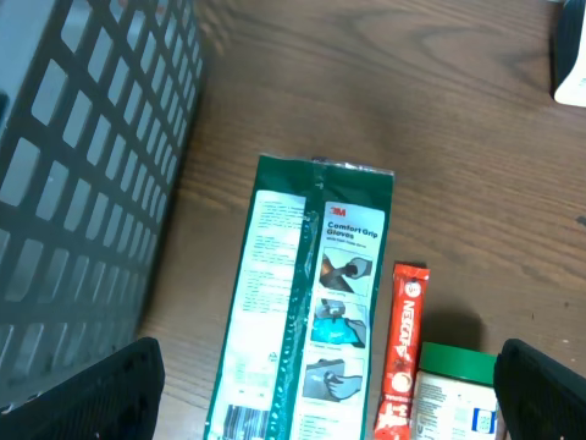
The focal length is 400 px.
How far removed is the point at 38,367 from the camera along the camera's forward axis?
0.205 m

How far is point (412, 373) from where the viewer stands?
0.345 m

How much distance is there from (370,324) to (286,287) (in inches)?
3.35

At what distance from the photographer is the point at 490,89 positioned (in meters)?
0.430

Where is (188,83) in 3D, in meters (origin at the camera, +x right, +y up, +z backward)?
(-0.093, 0.123, -0.366)

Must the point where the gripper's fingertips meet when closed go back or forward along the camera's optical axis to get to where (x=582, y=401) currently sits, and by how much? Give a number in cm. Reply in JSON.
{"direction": "back", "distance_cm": 3.5}

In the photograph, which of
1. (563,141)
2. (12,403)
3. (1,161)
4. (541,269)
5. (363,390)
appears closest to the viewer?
(1,161)

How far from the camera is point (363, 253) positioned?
0.376m

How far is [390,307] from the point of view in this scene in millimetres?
371

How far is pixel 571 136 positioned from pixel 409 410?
1.118 ft

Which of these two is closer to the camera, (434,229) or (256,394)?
(256,394)

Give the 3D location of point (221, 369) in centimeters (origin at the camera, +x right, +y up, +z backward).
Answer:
(-6.2, -13.2, -35.4)

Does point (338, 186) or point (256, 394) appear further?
point (338, 186)

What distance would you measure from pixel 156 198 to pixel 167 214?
69 millimetres

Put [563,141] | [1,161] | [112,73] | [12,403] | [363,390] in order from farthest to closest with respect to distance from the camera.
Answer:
[563,141] → [363,390] → [112,73] → [12,403] → [1,161]

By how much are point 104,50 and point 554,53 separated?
0.474m

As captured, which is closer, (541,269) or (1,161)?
(1,161)

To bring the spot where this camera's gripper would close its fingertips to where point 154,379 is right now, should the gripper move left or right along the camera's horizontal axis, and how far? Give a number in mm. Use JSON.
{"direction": "left", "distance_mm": 40}

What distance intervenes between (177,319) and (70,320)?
0.504ft

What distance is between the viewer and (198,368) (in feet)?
1.193

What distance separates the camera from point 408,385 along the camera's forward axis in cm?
34.3

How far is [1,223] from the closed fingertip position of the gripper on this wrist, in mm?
135

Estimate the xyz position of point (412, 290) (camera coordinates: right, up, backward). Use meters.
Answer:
(0.112, -0.066, -0.364)

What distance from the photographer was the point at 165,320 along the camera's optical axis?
0.375 m

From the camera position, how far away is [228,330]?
36.1 centimetres

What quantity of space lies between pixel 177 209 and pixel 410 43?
319mm

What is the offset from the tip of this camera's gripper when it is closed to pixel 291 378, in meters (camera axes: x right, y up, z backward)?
(-0.008, -0.104, -0.250)
